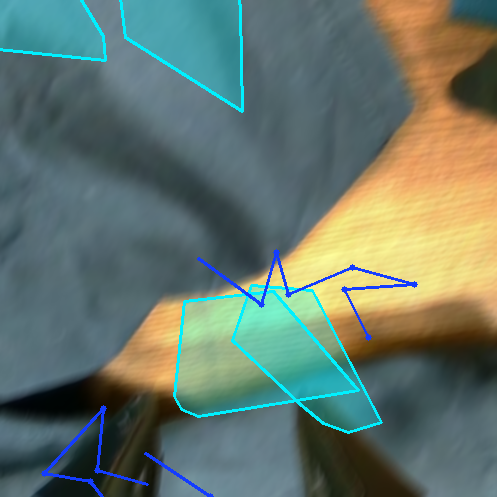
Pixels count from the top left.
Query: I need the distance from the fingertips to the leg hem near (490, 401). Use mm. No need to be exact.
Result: 114 millimeters
